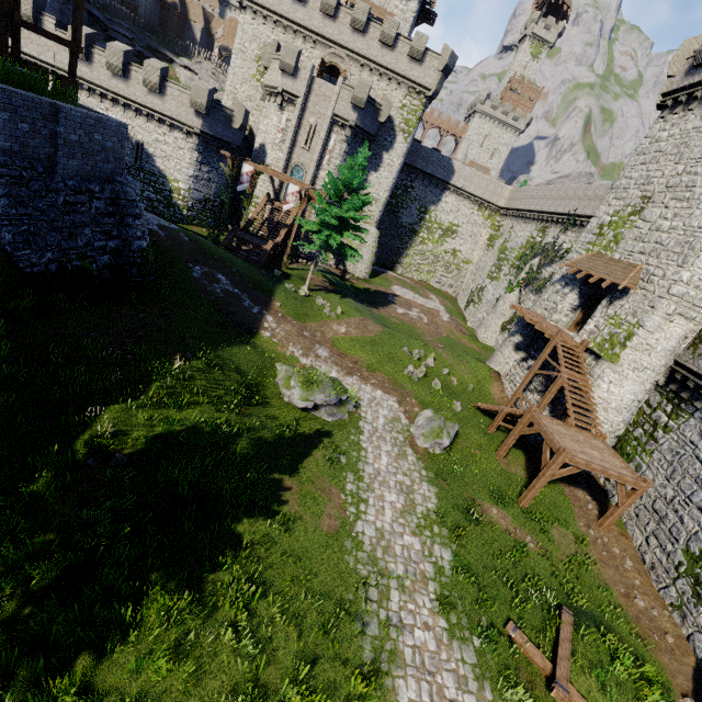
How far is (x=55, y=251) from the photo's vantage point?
1192 cm

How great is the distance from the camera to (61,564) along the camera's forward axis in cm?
733

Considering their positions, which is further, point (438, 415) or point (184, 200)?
point (184, 200)

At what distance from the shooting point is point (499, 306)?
36.0 meters

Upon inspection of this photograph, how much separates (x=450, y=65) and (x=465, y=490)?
128 ft

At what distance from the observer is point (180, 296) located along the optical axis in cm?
1711

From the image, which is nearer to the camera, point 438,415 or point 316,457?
point 316,457

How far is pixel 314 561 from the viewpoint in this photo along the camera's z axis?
31.9 feet

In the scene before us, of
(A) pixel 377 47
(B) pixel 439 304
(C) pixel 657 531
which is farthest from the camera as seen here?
(B) pixel 439 304

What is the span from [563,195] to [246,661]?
40159 mm

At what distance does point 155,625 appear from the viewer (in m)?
7.04

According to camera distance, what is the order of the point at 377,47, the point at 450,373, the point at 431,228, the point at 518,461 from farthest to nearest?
the point at 431,228 > the point at 377,47 > the point at 450,373 > the point at 518,461

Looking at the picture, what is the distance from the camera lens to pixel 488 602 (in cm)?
1048

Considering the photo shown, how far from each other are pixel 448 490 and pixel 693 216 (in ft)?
57.4

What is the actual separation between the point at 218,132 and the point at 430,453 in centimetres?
3285

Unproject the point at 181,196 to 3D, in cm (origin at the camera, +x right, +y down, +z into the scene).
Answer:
(-1607, -1461, 3328)

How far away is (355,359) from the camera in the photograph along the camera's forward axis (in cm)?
2212

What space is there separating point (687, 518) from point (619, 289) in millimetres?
10674

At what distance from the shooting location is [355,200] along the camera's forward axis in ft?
84.6

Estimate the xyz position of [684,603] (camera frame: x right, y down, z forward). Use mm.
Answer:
(11746, 8891, 12344)

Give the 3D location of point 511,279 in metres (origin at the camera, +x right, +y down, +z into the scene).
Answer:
(17.33, -7.75, 37.84)

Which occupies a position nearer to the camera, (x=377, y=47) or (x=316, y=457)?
(x=316, y=457)

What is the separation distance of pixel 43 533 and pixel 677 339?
79.3ft
